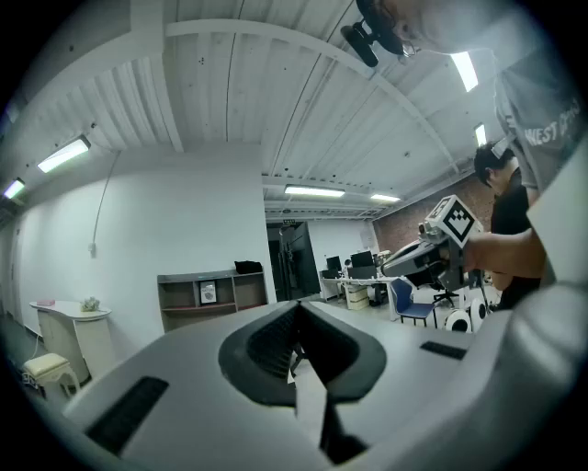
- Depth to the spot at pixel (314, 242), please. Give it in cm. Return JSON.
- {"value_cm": 391.3}
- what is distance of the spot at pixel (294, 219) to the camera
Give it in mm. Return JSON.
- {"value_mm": 3849}
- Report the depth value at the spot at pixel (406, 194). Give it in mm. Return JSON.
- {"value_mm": 3517}
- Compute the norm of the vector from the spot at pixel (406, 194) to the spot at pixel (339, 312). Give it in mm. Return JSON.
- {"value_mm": 4994}
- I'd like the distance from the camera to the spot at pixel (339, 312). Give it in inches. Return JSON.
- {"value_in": 3.5}
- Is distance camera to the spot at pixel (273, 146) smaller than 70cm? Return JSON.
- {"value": false}
